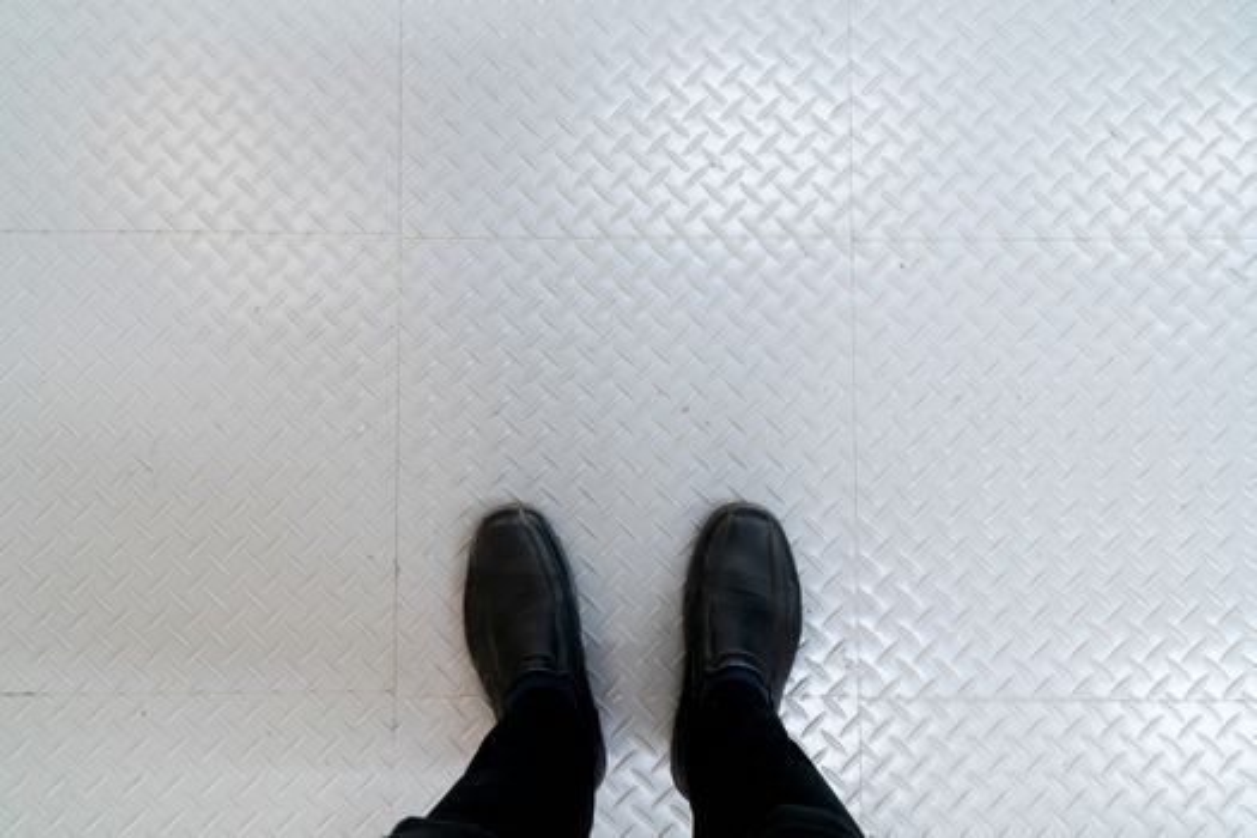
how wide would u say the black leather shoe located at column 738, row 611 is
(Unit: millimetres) Around 112 millimetres, I'd say.
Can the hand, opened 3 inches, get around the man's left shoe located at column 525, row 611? No
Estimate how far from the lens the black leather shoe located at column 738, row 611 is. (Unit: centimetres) I'd estimate 120.5 centimetres.
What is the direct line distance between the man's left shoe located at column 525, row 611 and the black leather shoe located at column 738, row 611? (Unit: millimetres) 202 millimetres or so.
